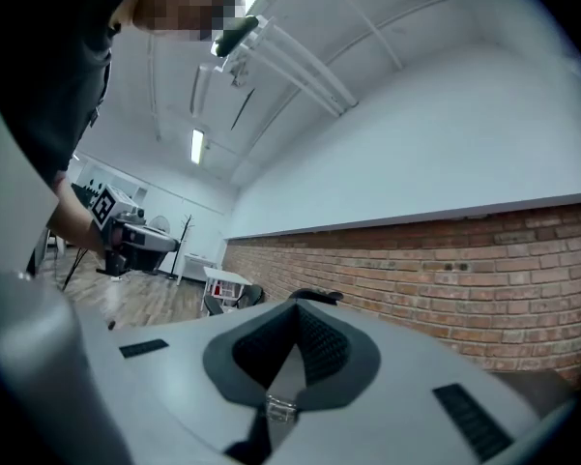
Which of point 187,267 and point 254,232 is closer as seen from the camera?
point 254,232

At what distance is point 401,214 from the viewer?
58.7 centimetres

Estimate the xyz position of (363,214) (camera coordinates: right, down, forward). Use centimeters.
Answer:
(41.3, -10.3, 77.1)

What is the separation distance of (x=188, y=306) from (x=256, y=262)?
4.784 feet

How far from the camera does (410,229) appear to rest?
637 millimetres

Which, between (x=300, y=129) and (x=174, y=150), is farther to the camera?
(x=174, y=150)

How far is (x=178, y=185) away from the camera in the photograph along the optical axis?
3.274 m

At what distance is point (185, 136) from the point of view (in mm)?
2491

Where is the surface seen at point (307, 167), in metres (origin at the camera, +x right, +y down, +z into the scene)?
(0.181, -0.682, 1.441)

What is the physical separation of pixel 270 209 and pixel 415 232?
1576mm

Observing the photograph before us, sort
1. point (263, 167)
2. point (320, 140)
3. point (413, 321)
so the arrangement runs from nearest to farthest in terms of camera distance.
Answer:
1. point (413, 321)
2. point (320, 140)
3. point (263, 167)

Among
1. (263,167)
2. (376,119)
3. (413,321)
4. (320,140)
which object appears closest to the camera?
(413,321)

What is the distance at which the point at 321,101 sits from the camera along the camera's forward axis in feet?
3.813

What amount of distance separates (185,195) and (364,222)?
4272 millimetres

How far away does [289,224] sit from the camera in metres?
1.369

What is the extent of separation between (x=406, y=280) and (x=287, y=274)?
0.998 meters

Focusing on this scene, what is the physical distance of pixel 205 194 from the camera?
370.3cm

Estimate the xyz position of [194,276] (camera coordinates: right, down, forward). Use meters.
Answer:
(-2.450, 1.125, 3.304)

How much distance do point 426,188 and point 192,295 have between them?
142.84 inches

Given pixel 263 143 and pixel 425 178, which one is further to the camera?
pixel 263 143

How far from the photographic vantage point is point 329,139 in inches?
51.05

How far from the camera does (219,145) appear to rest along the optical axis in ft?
8.492

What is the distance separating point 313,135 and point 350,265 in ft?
5.266
